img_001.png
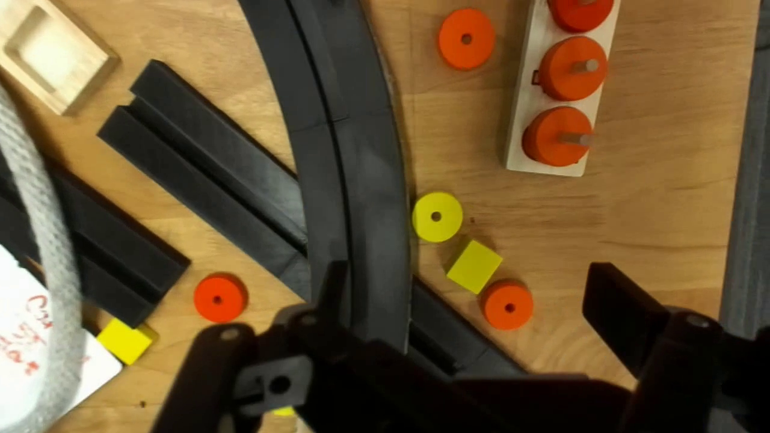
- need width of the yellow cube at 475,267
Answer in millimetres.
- That'd be about 29 millimetres.
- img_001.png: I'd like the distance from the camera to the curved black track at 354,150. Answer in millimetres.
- I'd estimate 268 millimetres.
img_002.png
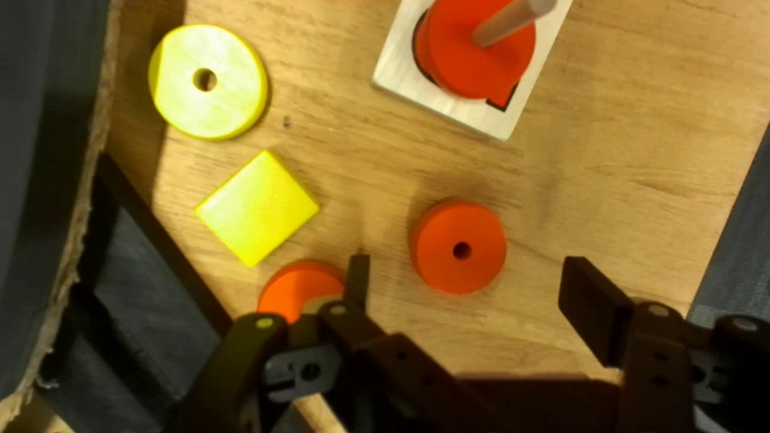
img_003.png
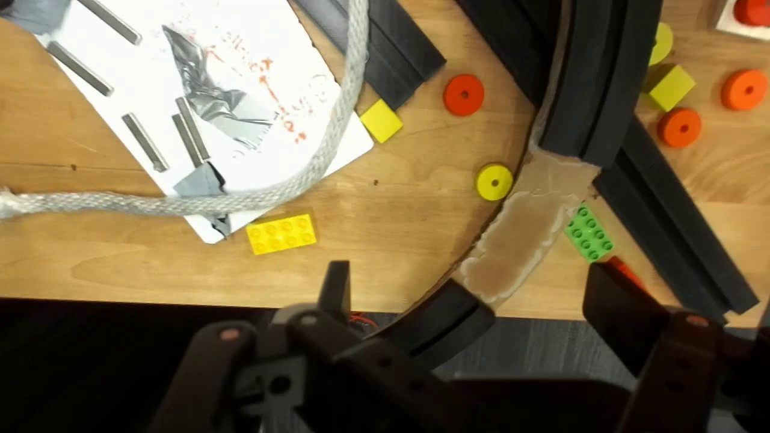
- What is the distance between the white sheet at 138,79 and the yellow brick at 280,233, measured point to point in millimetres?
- Around 188 millimetres, point to point.
